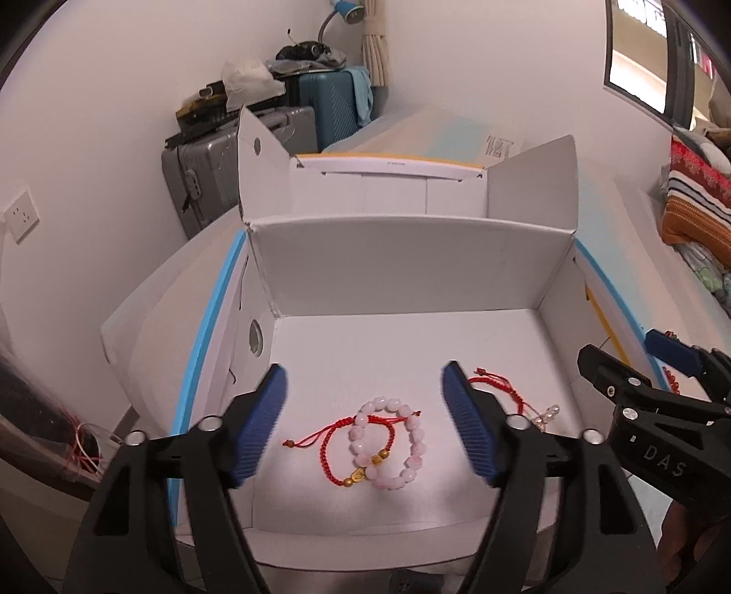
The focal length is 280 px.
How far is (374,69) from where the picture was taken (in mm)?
849

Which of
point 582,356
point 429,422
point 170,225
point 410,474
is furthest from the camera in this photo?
point 170,225

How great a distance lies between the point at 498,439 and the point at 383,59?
127.0 cm

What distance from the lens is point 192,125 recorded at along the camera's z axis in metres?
0.524

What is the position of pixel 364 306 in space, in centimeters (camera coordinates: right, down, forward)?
(0.2, 0.6, 29.6)

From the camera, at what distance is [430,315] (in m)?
0.307

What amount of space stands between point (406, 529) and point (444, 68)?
1382mm

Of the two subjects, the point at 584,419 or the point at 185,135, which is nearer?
the point at 584,419

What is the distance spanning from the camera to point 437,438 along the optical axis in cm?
21.3

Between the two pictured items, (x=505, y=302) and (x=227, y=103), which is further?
(x=227, y=103)

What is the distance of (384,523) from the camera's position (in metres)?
0.164

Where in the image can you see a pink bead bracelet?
[406, 461]

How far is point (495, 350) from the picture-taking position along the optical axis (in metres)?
0.273

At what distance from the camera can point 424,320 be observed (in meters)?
0.301

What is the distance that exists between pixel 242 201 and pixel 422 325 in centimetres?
21.7

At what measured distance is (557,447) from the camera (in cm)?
6.1

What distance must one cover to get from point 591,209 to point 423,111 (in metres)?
0.778

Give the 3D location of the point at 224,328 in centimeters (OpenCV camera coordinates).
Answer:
(-9.0, 1.8, 16.7)

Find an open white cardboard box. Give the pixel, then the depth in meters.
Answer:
(411, 274), 0.268 meters
